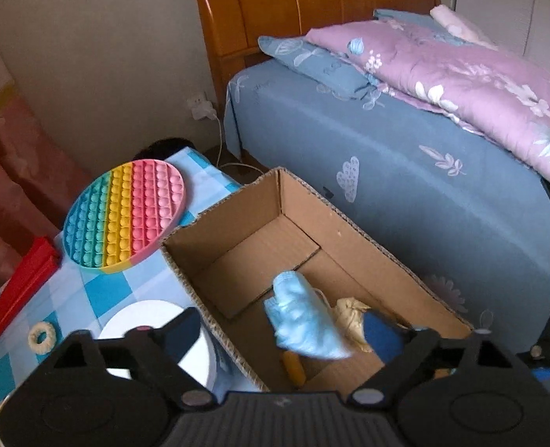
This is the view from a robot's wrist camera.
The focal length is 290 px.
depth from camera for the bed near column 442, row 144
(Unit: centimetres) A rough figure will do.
58 cm.

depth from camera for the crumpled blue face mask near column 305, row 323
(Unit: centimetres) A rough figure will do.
20 cm.

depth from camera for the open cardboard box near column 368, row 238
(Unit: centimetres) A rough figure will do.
22 cm.

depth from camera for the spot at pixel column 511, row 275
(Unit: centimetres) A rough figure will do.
43 cm.

